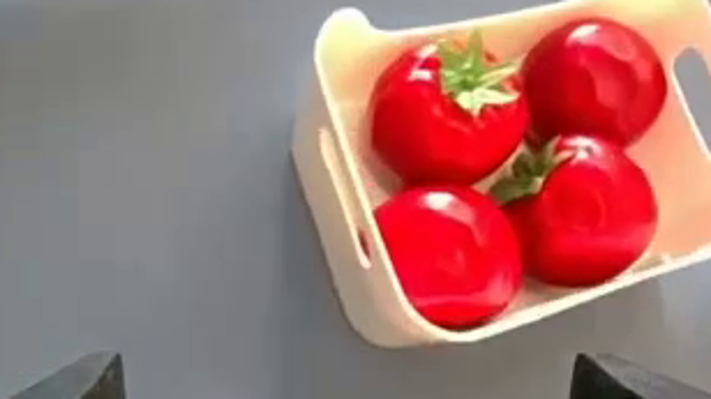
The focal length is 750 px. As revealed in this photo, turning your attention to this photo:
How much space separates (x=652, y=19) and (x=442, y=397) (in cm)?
20.7

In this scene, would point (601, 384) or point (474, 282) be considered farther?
point (474, 282)

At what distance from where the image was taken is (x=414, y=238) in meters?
0.30

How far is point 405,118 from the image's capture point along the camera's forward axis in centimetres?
32.8

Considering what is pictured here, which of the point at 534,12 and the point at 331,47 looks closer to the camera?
the point at 331,47

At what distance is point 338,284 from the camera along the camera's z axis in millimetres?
344

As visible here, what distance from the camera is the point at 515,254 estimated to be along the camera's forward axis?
31.6 cm

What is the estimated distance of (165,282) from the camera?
328mm

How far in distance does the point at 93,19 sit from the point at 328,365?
20.0 centimetres

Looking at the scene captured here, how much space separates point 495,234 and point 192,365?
141 millimetres

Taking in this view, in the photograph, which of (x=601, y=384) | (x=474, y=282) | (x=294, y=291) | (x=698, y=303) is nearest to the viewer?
(x=601, y=384)

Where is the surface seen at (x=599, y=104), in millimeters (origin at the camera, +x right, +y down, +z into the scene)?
(112, -43, 362)

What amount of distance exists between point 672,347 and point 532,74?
0.16 metres

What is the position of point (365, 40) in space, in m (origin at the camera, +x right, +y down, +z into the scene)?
(0.004, -0.067, 0.326)

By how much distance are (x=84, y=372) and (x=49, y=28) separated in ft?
0.98

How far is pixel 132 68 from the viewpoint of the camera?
35.8 cm

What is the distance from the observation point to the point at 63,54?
35.0 centimetres

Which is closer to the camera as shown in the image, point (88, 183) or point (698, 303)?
point (88, 183)

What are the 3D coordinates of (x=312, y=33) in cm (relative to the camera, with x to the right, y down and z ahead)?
(-2.3, -8.4, 39.5)

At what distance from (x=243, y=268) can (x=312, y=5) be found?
0.15 m

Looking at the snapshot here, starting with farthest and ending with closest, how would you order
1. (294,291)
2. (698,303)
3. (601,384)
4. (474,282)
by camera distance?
(698,303)
(294,291)
(474,282)
(601,384)

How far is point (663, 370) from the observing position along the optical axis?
1.276 ft

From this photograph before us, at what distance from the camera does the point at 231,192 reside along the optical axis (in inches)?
13.85
